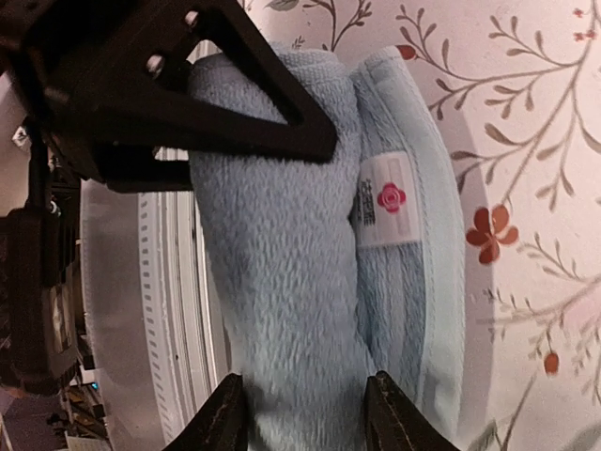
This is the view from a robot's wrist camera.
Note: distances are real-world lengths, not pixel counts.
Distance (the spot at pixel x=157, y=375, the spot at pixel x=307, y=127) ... 278 mm
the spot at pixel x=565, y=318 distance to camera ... 73 mm
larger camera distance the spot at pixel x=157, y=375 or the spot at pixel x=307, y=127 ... the spot at pixel x=157, y=375
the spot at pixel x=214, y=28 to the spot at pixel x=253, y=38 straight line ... 15 mm
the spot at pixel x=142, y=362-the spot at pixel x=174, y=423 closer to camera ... the spot at pixel x=174, y=423
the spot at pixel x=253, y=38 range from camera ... 91 mm
